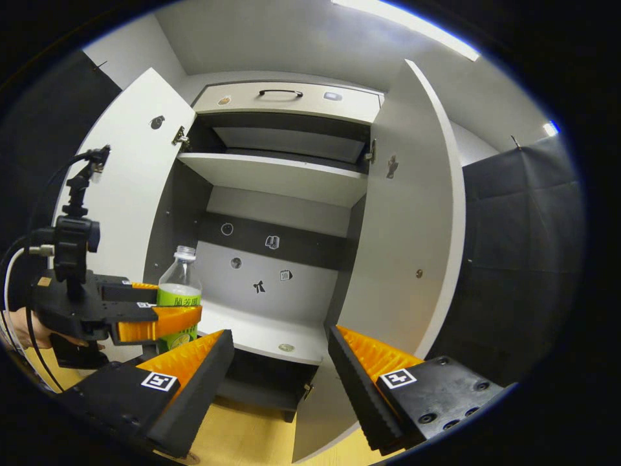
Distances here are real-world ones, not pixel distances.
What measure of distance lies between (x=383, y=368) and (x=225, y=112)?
61.9 cm

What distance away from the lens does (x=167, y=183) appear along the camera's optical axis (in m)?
0.404

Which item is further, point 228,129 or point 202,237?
point 202,237

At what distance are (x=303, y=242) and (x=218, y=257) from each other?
0.281m

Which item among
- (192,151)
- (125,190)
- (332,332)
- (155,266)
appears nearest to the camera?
(332,332)

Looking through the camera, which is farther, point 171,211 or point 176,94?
point 171,211

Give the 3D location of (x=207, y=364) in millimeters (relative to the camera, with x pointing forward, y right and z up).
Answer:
(81, -53, -83)

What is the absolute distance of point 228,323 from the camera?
44.0 centimetres

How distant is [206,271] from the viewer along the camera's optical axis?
23.87 inches

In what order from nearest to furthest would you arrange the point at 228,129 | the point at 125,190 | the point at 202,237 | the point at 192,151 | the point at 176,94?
the point at 125,190, the point at 176,94, the point at 192,151, the point at 228,129, the point at 202,237

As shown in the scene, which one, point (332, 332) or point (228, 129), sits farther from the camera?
point (228, 129)

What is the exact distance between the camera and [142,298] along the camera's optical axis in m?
0.166

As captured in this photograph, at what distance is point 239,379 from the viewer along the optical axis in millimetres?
450

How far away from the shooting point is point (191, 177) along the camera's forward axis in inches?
19.91

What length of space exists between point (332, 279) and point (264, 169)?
40.9cm

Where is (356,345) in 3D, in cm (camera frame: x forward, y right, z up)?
(11.2, 3.2, -7.9)

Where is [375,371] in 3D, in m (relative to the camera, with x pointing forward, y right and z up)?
(0.078, 0.037, -0.078)

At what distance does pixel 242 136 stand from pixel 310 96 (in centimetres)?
27.2

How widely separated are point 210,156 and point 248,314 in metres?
0.506

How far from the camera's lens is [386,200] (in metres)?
0.296

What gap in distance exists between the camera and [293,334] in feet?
1.593

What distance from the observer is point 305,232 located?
633 mm

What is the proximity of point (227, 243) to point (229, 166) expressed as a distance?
288 mm
